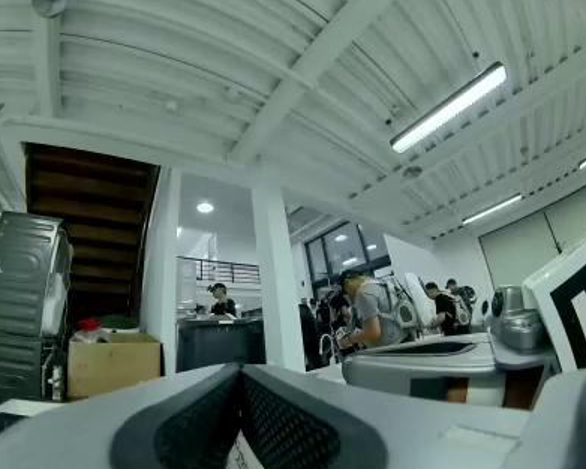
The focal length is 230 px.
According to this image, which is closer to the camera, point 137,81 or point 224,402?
point 224,402

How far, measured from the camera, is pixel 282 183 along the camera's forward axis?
2381 mm

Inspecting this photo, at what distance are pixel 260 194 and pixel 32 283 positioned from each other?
1.997 metres

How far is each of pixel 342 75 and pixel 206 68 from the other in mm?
1004

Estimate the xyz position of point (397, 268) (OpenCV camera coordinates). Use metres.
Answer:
(2.587, 0.799, 5.495)

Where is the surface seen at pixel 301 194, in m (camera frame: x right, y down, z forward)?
(0.106, -0.455, 2.576)

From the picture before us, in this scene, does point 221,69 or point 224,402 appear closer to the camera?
point 224,402

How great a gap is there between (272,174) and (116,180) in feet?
5.169

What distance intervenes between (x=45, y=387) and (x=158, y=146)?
1.849 metres

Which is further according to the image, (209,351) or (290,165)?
(290,165)

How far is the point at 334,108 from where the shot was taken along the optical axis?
189.9cm

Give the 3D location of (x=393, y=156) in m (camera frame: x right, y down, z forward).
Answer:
(1.172, -0.894, 2.579)

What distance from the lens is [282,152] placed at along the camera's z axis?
7.463ft

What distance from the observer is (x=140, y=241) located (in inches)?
81.84

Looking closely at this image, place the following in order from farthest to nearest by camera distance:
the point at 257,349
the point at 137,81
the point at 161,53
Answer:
the point at 257,349, the point at 137,81, the point at 161,53

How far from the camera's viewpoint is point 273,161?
7.752 feet

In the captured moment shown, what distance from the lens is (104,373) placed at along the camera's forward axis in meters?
0.766

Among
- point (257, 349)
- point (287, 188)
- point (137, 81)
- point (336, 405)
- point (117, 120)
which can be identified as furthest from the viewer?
point (287, 188)

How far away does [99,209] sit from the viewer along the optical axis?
1.750 meters

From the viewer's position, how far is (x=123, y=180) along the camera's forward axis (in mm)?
1785

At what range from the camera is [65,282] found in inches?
45.38

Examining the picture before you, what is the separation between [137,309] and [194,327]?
1.675 m

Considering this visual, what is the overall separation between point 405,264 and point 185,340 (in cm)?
538.1
